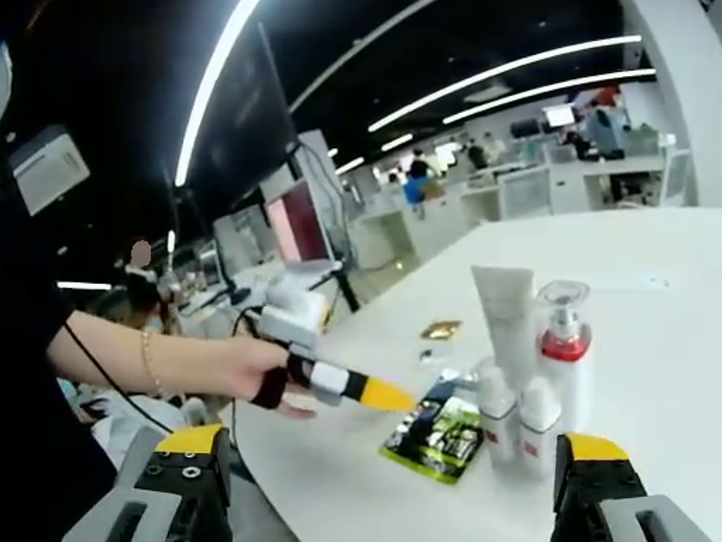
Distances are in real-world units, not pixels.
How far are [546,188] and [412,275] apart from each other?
4.749 feet

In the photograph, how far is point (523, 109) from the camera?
4.145 meters

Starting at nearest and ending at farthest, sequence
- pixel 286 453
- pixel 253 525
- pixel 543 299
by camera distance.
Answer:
pixel 543 299
pixel 253 525
pixel 286 453

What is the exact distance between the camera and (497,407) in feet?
0.652

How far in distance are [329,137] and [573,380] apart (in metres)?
5.592

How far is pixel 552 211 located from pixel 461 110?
3889 millimetres

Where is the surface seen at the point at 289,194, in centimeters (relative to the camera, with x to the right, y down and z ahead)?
(-20.8, -22.5, 82.9)

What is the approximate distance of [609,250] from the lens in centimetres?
51.6

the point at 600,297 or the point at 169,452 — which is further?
the point at 600,297

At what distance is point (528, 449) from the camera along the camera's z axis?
18.0cm

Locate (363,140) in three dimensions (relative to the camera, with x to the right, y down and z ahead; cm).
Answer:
(1.0, -239.5, 508.7)

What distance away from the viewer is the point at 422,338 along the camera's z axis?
53.0cm

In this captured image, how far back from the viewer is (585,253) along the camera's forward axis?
56.0 cm

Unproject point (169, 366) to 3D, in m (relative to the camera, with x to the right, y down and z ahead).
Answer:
(-0.197, 0.091, 0.246)

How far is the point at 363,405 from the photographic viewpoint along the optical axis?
0.408 meters

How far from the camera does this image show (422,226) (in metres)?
3.061

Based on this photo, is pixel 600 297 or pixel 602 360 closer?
pixel 602 360

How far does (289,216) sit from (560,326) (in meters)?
0.812

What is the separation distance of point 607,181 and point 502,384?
278.9cm

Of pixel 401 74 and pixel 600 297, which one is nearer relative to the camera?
pixel 600 297

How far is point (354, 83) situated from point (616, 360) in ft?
15.106

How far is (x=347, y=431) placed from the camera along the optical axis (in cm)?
36.7

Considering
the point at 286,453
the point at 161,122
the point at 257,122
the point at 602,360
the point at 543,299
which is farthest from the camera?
the point at 161,122
